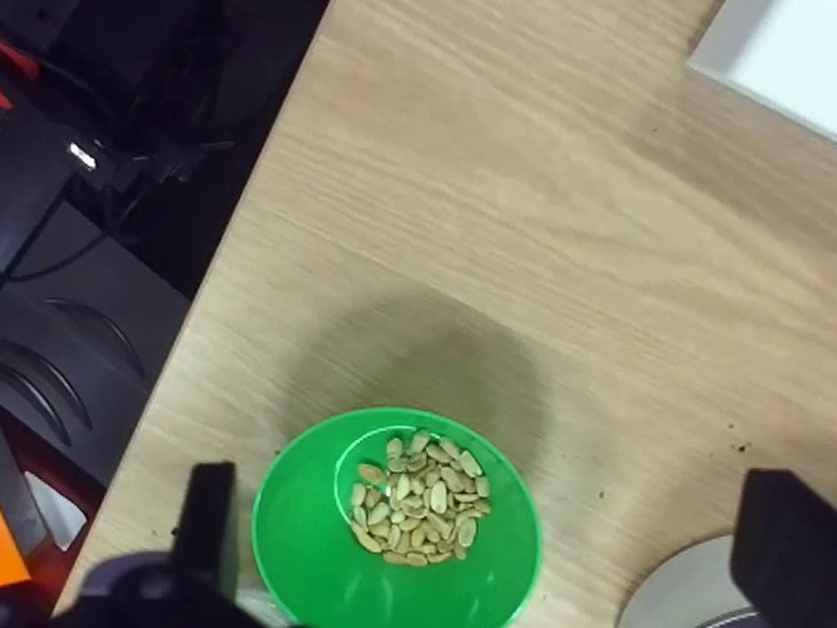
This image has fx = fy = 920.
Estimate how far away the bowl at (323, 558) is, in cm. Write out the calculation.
Real size: about 15.8 cm
Edge pixels: (274, 460), (521, 608)
Size in the image = sqrt((521 - 274)^2 + (608 - 460)^2) = 288 px
Depth = focal length * real size / size in the image = 920 * 15.8 / 288 = 50.5 cm
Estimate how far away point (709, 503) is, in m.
0.533
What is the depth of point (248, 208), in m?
0.517
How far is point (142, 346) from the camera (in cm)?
107.2
